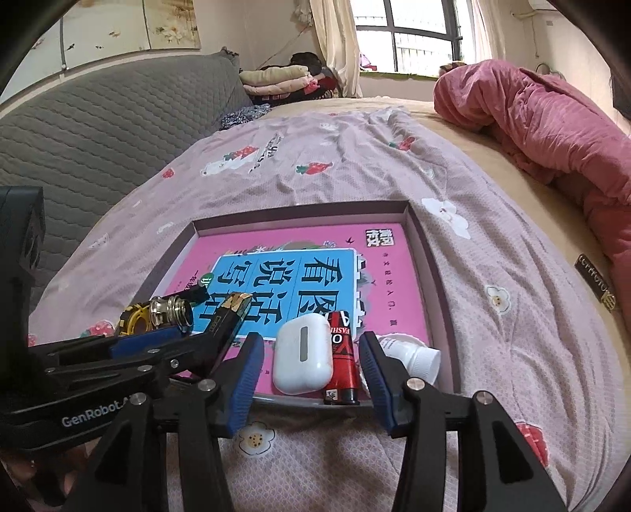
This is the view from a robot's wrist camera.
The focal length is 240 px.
Prompt: So how far is the brass fitting at column 172, row 311 from point column 332, row 134? No need to be exact.
Response: 60 cm

Prompt: Which is further into the scene, the yellow-black watch at column 136, row 319 or point column 472, row 221?
Response: point column 472, row 221

Prompt: what is distance of the shallow purple tray at column 422, row 275 to the camera
No need to be exact.
Response: 21 cm

Prompt: Tell me how far into the scene the white earbud case at column 303, row 360 sits, measured from the camera. No need to be exact.
Response: 15 cm

Prompt: what is distance of the red lighter at column 342, row 362 to the camera
No need to be exact.
Response: 16 cm

